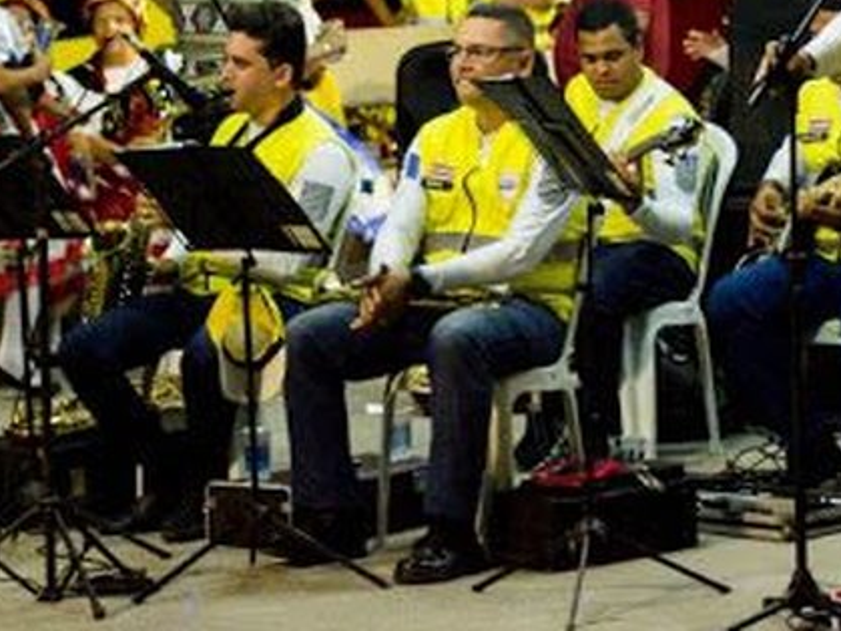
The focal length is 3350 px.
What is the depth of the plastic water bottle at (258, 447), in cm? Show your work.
Edges: (255, 417), (257, 479)
True size ≈ 18.2 cm
Size in the image = √((257 − 255)² + (479 − 417)²) = 62 px
Distance = focal length × true size / size in the image = 3350 × 18.2 / 62 = 983.4 cm
